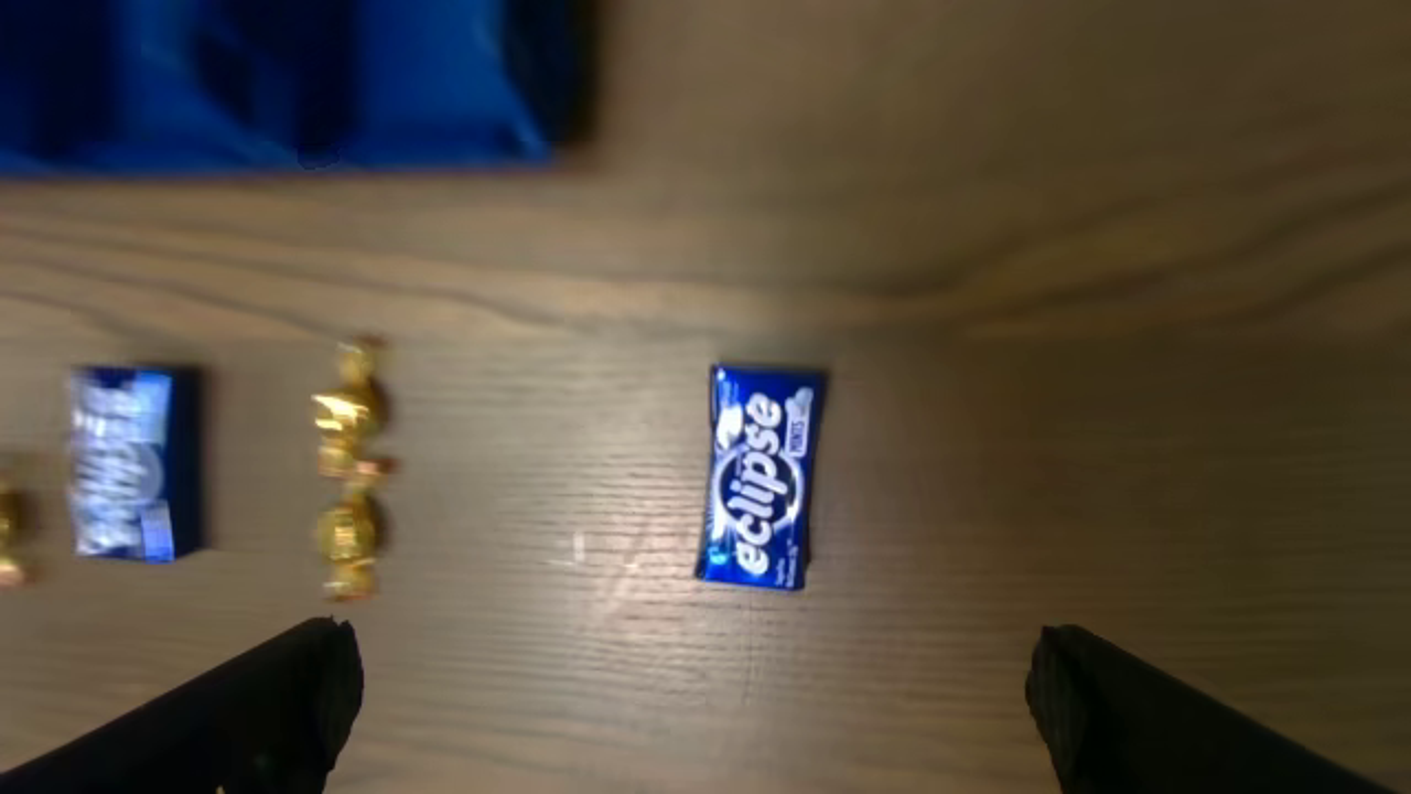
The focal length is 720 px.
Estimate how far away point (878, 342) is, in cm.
26.6
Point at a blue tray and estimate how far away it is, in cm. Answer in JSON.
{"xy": [464, 111], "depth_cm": 27.0}
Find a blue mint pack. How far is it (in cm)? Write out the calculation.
Position in the image: (766, 400)
Opposite edges: (752, 585), (770, 369)
Size in the image = sqrt((770 - 752)^2 + (585 - 369)^2) = 217 px
True size: about 7.5 cm
Distance = focal length * true size / size in the image = 720 * 7.5 / 217 = 24.9 cm
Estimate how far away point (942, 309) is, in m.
0.263
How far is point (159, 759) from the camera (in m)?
0.066
